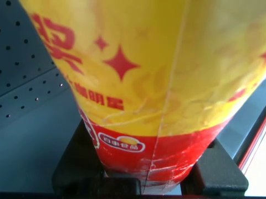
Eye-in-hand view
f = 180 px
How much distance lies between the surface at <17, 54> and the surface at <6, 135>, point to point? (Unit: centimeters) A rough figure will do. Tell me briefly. Roughly 12 cm in a straight line.
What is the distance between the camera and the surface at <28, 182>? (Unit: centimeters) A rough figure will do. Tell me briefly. 21 cm, roughly.
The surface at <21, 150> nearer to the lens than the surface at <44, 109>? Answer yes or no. yes
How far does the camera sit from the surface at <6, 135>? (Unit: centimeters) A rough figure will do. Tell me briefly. Roughly 25 cm from the viewpoint.
